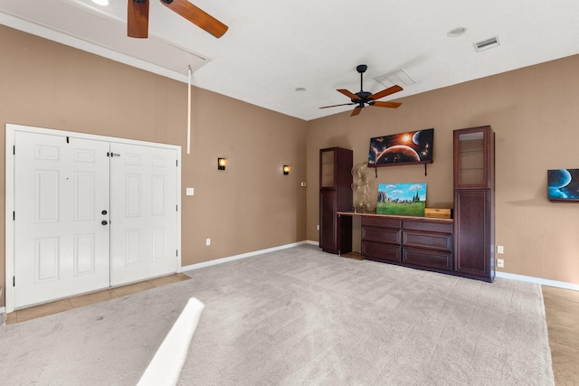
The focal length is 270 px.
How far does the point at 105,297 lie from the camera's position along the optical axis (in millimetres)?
3451

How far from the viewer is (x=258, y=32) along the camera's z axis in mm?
3221

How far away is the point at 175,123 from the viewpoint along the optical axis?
178 inches

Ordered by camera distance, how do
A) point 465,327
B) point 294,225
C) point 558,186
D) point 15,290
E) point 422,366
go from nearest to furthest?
point 422,366 → point 465,327 → point 15,290 → point 558,186 → point 294,225

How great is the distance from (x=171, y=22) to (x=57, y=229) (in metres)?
2.92

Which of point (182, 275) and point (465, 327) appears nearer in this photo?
point (465, 327)

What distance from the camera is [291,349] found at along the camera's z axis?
90.1 inches

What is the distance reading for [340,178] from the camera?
5.86m

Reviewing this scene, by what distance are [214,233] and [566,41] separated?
5.87m

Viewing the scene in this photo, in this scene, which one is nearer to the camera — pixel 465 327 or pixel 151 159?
pixel 465 327

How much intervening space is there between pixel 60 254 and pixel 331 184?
474cm

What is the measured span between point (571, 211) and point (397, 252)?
2.41m

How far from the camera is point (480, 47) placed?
3490 mm

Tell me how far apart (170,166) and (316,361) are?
3675 mm

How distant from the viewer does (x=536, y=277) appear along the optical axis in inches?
154

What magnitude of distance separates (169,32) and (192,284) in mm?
3379

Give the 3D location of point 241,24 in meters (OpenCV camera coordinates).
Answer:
(-0.56, -1.95, 3.07)

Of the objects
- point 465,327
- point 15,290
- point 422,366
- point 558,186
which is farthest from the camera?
point 558,186

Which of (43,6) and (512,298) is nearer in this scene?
(43,6)

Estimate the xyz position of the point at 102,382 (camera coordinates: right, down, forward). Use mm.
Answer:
(-1341, 1364, 1903)

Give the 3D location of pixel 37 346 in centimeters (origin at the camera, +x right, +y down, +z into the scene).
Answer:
(-224, 137, 236)

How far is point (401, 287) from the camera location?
3738mm

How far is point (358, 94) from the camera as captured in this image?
13.1ft
